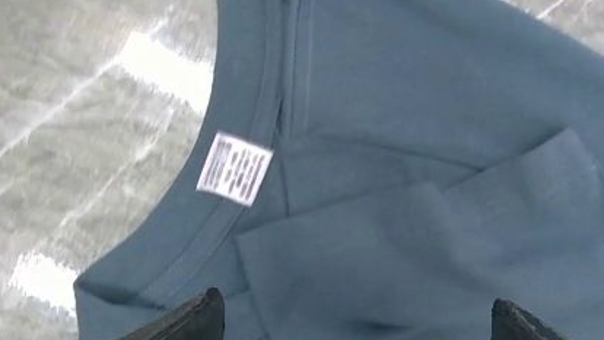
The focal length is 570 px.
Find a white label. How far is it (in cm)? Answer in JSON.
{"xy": [232, 172], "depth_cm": 25.7}
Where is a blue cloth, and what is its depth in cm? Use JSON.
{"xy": [466, 158], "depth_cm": 28.3}
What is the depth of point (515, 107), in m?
0.29
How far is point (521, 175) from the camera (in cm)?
29.1
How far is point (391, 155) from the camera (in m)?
0.27
